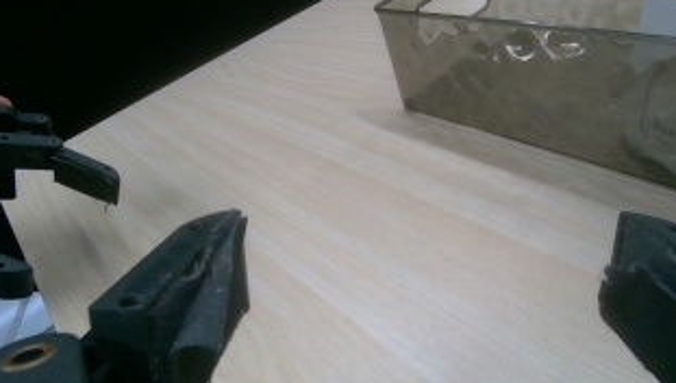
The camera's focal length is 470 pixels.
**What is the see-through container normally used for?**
It is normally used for holding and storing things.

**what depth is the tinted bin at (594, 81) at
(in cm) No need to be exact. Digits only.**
21

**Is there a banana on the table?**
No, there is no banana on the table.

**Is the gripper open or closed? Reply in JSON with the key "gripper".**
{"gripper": "open"}

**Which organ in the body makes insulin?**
The pancreas

